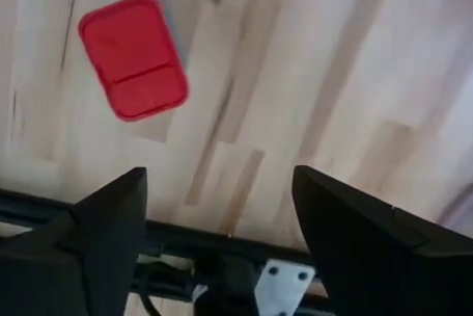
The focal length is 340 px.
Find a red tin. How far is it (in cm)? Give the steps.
Location: (133, 57)
Edges: (114, 2), (156, 113)
Apparent size = sqrt((156 - 114)^2 + (113 - 2)^2) = 119 px
True size ≈ 6.5 cm
Depth = focal length * true size / apparent size = 340 * 6.5 / 119 = 18.6 cm
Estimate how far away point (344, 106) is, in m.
0.285
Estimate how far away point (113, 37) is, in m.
0.183
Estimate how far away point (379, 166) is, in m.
0.307
